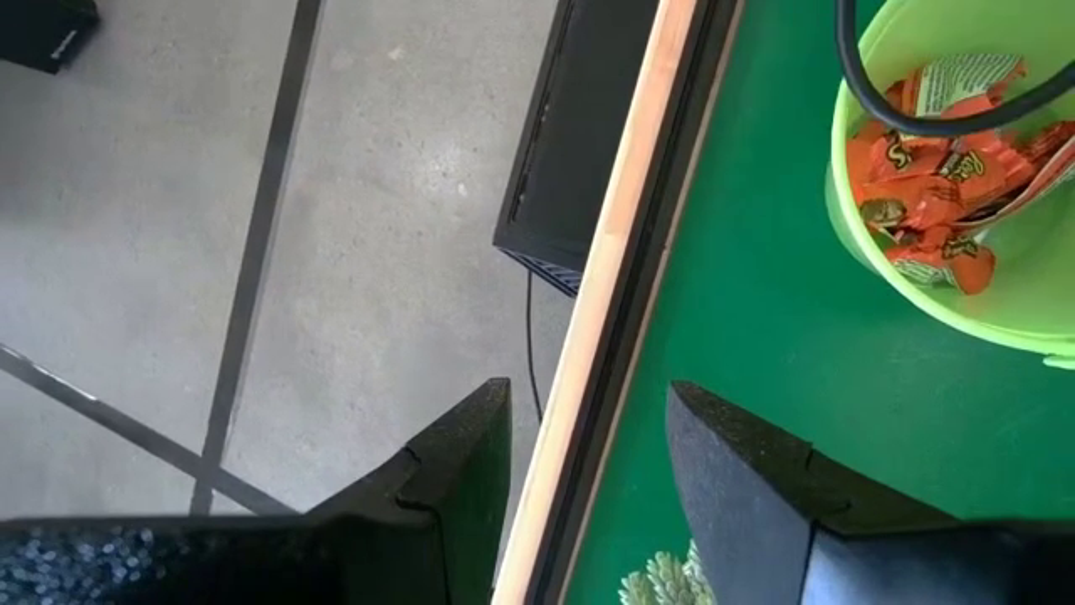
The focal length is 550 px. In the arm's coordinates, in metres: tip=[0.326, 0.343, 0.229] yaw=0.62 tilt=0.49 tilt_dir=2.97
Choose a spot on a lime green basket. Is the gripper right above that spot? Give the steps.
Lime green basket: at (1035, 284)
Spot straight below the gripper: (696, 337)
Gap right in the picture: about 0.147 m
Gap up in the picture: about 0.027 m
Picture right, in the arm's axes = (cos(yaw), sin(yaw)) = (cos(0.62), sin(0.62)) = (0.814, 0.581)
Picture up, in the arm's axes = (-sin(yaw), cos(yaw)) = (-0.581, 0.814)
Move = gap right * picture right + gap up * picture up = 0.147 * (0.814, 0.581) + 0.027 * (-0.581, 0.814) = (0.104, 0.107) m
Target = tip + move = (0.326, 0.343) + (0.104, 0.107) = (0.430, 0.450) m
Length of the move = sqrt(0.104^2 + 0.107^2) = 0.149 m
Lined up (within 0.02 m)? 0.149 >= 0.02, so no
